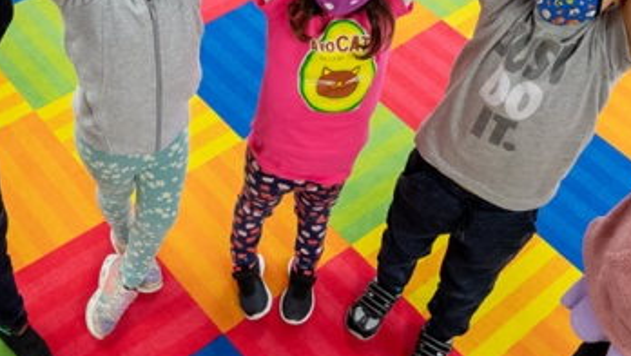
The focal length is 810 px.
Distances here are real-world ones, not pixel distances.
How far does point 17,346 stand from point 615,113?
6.73ft

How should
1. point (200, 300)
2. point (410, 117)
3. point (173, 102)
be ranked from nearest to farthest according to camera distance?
point (173, 102) → point (200, 300) → point (410, 117)

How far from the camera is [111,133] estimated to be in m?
1.59

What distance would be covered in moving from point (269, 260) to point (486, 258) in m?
0.68

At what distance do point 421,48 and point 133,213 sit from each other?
4.37 ft

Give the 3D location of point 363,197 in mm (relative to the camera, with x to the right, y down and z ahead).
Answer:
(135, 54, 2546)

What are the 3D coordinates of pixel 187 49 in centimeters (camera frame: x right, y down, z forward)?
(-25, -25, 158)

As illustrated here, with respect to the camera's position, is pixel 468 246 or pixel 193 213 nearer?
pixel 468 246

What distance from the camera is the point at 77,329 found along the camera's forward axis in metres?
2.11

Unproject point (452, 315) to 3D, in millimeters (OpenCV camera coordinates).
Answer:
(309, 318, 2053)

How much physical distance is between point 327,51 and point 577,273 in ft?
4.11

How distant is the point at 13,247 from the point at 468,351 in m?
1.27

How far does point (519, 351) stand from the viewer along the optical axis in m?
2.33

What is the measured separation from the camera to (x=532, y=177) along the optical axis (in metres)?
1.73

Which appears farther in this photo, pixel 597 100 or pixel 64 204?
pixel 64 204

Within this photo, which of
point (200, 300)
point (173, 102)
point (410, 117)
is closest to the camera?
point (173, 102)

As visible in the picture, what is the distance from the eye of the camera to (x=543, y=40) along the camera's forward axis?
158cm

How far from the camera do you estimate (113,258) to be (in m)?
2.15

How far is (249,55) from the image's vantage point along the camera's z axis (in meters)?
2.79

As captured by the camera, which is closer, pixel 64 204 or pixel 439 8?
pixel 64 204

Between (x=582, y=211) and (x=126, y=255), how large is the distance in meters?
1.41

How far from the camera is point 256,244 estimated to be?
82.9 inches

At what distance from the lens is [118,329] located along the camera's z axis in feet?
7.01
